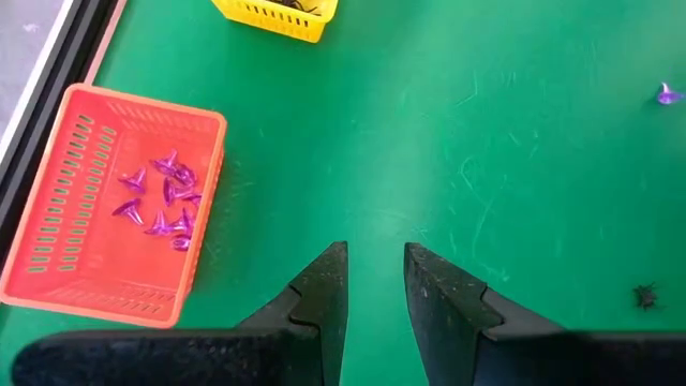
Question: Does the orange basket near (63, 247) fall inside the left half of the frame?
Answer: yes

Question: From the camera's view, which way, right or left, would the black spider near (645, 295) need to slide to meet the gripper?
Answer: left

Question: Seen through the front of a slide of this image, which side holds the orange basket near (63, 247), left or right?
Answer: left

